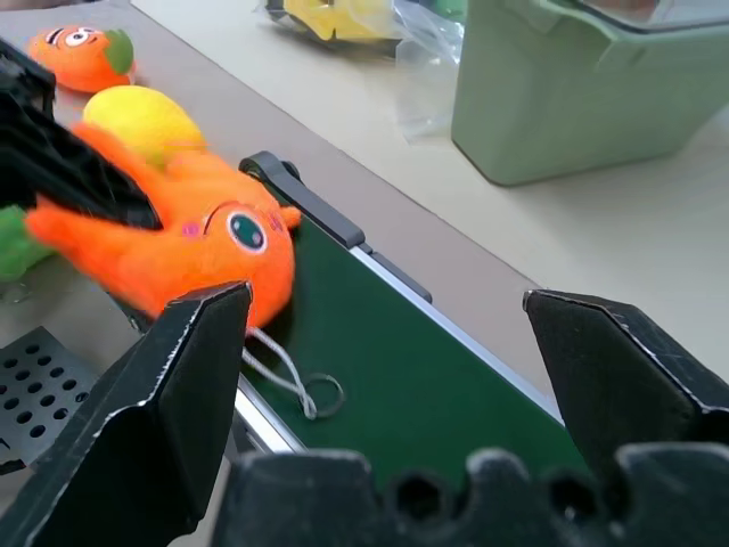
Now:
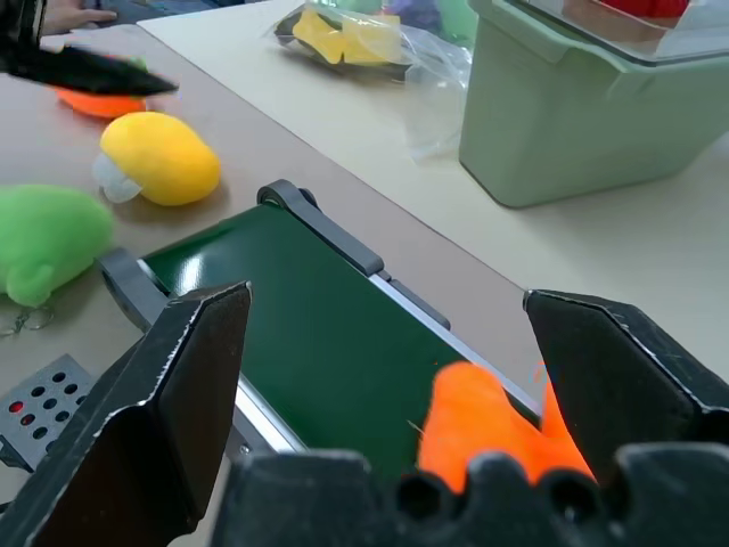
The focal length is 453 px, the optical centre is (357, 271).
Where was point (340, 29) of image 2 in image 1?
[330, 3]
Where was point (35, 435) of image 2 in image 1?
[7, 406]
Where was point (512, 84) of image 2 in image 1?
[502, 56]
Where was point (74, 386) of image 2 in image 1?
[48, 358]
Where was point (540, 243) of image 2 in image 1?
[531, 221]
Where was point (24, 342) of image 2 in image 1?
[0, 316]
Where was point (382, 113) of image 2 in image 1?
[373, 90]
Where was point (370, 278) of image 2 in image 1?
[351, 251]
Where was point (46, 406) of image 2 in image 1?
[18, 377]
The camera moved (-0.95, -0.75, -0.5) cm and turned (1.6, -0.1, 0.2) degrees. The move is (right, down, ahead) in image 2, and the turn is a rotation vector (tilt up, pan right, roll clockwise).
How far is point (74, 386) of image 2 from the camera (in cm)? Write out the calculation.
Same point in image 1: (48, 358)
Lens distortion: small
Corrected for the turn = (48, 358) rotated by (-1.6, 0.1, -0.2) degrees = (48, 372)
Parallax in x = 48 - 74 = -26 px
Pixels from centre = 48 - 357 = -309 px
Depth = (focal length · move right - pixels from centre · move ahead) / parallax = (453 · (-0.95) - (-309) · (-0.5)) / (-26) = (-430.35 - 154.5) / (-26) = -584.85 / (-26) = 22.5 cm
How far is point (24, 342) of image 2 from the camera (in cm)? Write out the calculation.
Same point in image 1: (0, 316)
Lens distortion: small
Corrected for the turn = (0, 316) rotated by (-1.6, 0.1, -0.2) degrees = (0, 330)
Parallax in x = 0 - 24 = -24 px
Pixels from centre = 0 - 357 = -357 px
Depth = (focal length · move right - pixels from centre · move ahead) / parallax = (453 · (-0.95) - (-357) · (-0.5)) / (-24) = (-430.35 - 178.5) / (-24) = -608.85 / (-24) = 25.4 cm
